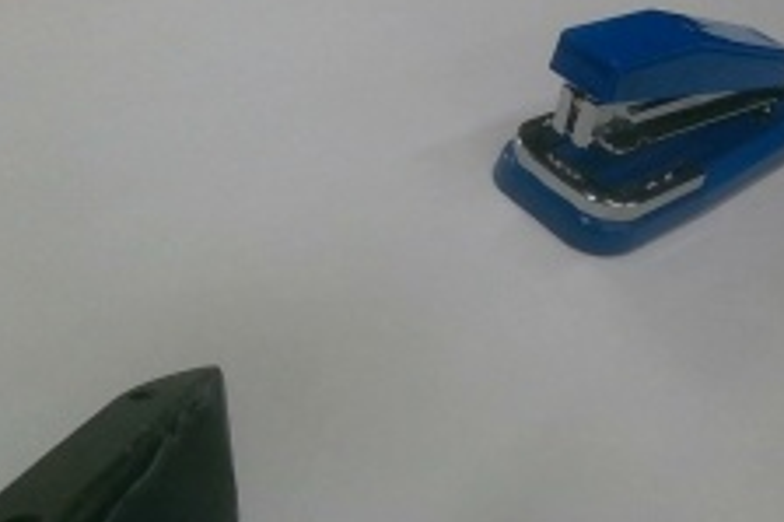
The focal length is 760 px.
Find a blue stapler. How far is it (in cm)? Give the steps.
Position in the image: (680, 117)
Edge pixels: (595, 23), (697, 211)
Size in pixels = sqrt((697 - 595)^2 + (211 - 23)^2) = 214 px
True size: about 6.9 cm
Depth = focal length * true size / size in pixels = 760 * 6.9 / 214 = 24.5 cm
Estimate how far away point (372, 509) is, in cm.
17.0
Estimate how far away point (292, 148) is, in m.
0.26
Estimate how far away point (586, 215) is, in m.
0.24
